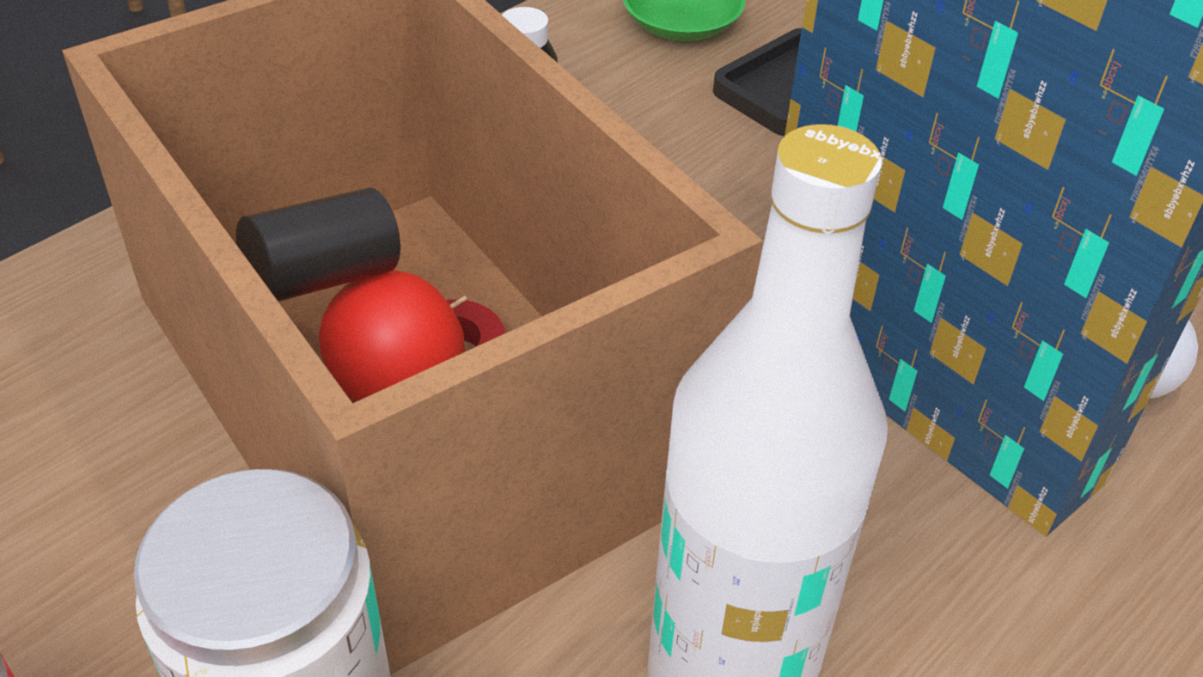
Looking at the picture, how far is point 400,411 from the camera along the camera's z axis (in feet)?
1.544

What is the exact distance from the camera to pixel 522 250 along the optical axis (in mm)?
730

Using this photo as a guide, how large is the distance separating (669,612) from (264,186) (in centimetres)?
37.3

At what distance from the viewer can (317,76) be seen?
0.711 m

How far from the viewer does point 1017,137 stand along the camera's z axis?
543 millimetres

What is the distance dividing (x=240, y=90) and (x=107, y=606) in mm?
277

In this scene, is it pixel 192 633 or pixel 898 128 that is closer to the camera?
pixel 192 633

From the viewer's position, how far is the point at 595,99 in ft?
2.006

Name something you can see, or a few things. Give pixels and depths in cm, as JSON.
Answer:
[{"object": "bowl", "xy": [685, 17], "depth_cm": 97.3}, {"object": "jar", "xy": [259, 582], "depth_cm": 45.0}]

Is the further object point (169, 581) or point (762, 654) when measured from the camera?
point (762, 654)

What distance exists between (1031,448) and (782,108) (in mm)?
356

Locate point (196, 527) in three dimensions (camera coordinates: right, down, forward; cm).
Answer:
(-14.8, 6.9, 46.6)

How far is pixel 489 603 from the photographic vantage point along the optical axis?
0.596m

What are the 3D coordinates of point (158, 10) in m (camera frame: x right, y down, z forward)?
(-0.930, -0.688, 2.674)

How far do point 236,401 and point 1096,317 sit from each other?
1.303 feet

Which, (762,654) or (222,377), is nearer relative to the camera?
(762,654)

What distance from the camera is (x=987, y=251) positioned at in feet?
1.923

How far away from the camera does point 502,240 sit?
2.456ft
